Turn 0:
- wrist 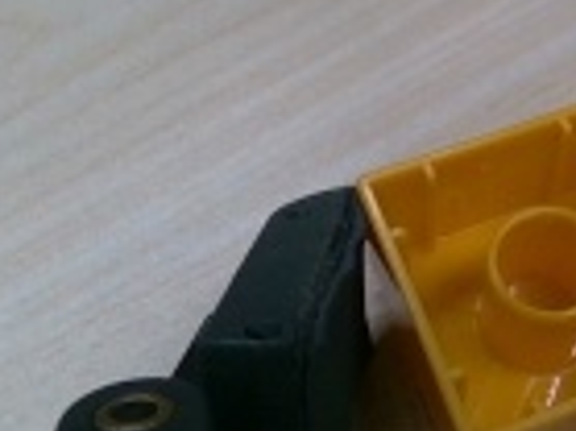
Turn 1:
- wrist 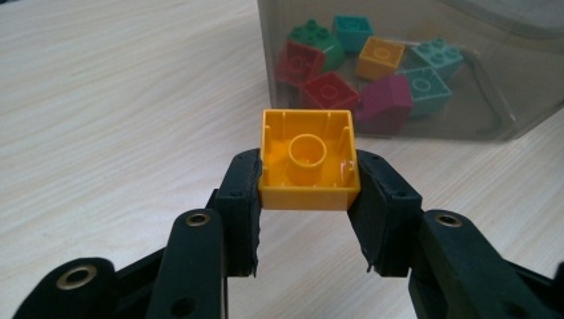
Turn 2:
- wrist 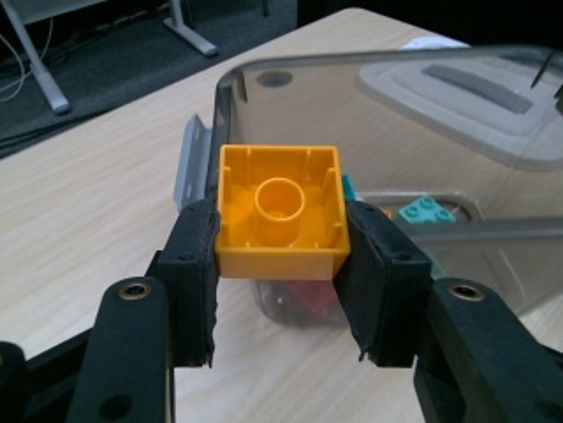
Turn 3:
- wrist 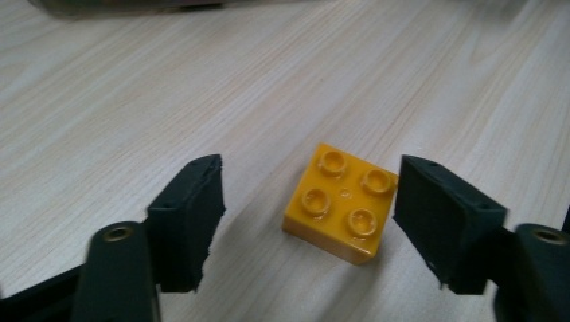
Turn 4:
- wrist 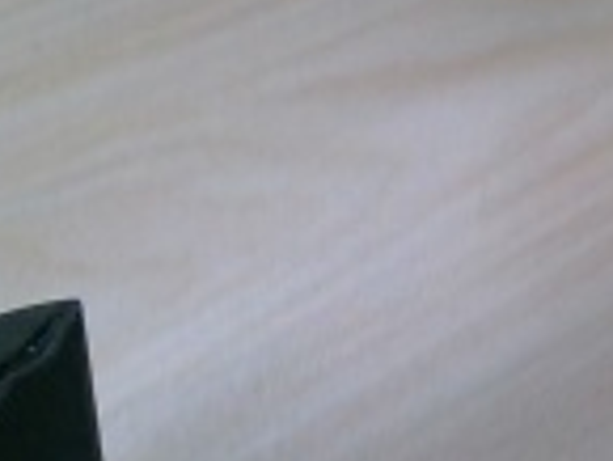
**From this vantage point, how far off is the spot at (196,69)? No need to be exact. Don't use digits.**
eighteen centimetres

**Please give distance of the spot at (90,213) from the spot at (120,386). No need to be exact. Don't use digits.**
three centimetres

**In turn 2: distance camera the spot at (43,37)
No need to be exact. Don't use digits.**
one hundred eighty-one centimetres

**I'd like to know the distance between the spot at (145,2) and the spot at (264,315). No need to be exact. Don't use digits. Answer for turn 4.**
eight centimetres

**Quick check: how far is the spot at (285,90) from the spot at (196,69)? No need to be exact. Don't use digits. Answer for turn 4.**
two centimetres

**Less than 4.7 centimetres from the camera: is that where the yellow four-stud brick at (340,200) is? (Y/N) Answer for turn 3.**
N

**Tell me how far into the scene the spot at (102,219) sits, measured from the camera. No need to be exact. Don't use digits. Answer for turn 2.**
thirty-four centimetres

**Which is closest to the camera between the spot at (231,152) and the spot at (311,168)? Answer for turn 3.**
the spot at (311,168)

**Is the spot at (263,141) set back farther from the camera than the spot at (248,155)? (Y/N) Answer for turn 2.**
Y

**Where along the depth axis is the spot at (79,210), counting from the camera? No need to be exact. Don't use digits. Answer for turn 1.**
nineteen centimetres

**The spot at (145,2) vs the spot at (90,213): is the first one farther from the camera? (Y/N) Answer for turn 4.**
Y

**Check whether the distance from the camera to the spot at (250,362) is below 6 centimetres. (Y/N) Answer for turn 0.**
N

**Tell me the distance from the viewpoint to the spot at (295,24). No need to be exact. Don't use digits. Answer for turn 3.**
seventeen centimetres

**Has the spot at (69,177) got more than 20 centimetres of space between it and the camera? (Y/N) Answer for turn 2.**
Y

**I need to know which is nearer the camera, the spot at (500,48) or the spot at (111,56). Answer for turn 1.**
the spot at (500,48)

